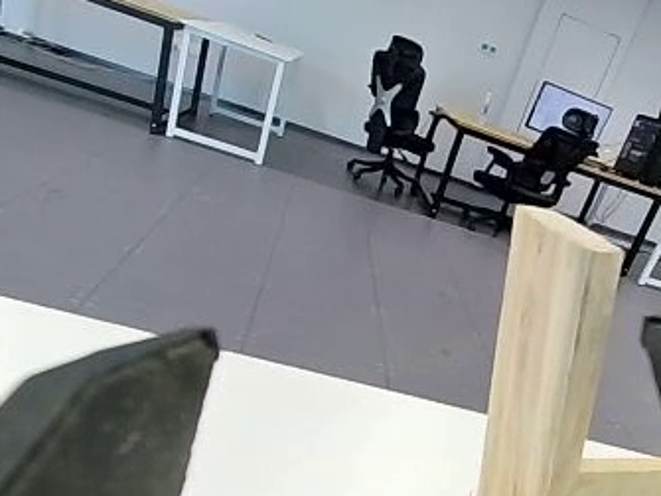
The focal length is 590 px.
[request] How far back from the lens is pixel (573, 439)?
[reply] Around 7.2 inches.
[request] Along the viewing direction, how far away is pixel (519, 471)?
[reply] Around 7.7 inches.
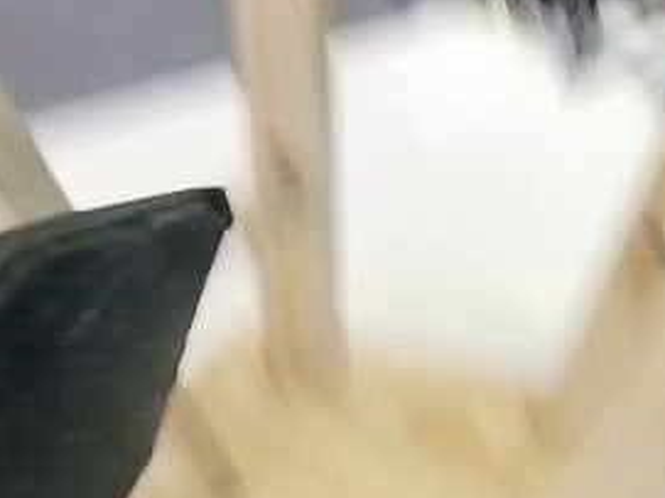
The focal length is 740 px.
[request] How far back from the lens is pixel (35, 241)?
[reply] Around 3.0 inches.
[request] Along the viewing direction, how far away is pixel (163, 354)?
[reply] Around 3.8 inches.
